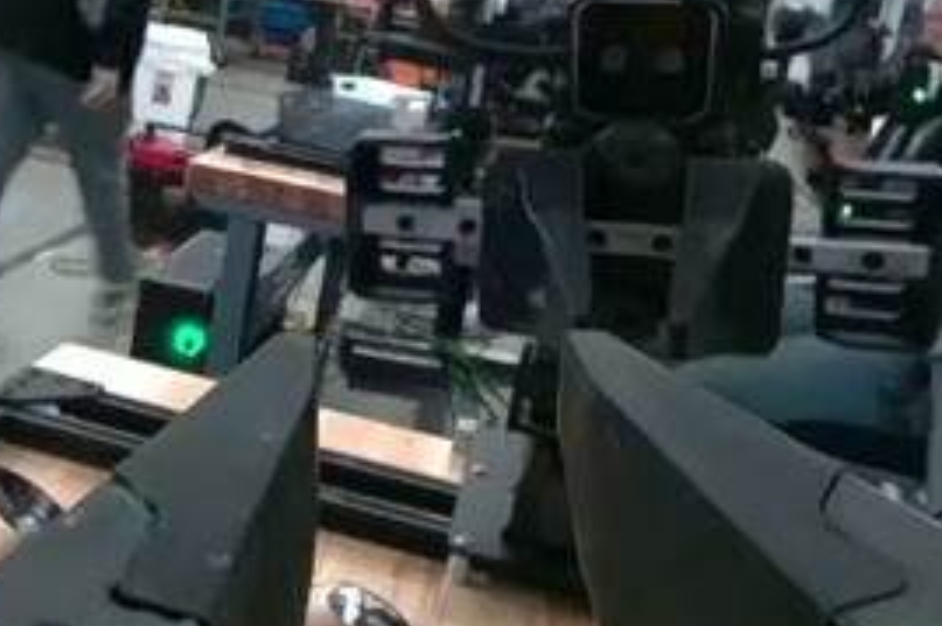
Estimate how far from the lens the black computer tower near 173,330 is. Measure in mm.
2311 mm
